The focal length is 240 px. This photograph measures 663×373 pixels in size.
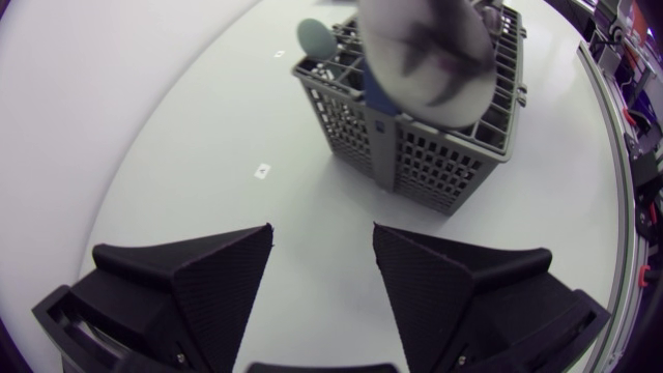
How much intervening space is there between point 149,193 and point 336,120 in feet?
1.08

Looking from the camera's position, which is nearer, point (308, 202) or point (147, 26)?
point (308, 202)

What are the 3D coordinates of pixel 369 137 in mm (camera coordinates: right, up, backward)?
(33, 22, -162)

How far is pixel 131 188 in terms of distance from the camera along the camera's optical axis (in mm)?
332

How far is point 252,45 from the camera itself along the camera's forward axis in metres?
0.42

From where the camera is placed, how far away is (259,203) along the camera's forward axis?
0.824 ft

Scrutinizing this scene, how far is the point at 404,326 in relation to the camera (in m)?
0.07

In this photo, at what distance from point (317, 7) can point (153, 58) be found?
393mm

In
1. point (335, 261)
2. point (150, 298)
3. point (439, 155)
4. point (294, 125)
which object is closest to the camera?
point (150, 298)

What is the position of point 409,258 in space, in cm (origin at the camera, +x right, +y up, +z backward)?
(2.9, -2.9, -6.9)

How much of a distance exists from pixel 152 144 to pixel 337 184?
369 mm

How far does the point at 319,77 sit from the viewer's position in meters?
0.16

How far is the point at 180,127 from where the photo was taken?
0.36m

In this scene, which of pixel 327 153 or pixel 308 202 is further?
pixel 327 153

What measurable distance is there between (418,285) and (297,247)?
0.17 meters

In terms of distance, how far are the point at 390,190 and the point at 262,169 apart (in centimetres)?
14.6

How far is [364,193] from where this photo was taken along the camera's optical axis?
0.747 ft

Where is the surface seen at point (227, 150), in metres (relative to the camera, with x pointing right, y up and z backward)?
(-0.128, 0.025, -0.300)

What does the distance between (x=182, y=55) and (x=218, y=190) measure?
411mm

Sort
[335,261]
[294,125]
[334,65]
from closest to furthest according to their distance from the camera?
[334,65]
[335,261]
[294,125]

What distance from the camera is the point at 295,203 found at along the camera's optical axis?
0.24 m

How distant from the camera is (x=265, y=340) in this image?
18.0 cm

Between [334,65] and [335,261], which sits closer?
[334,65]
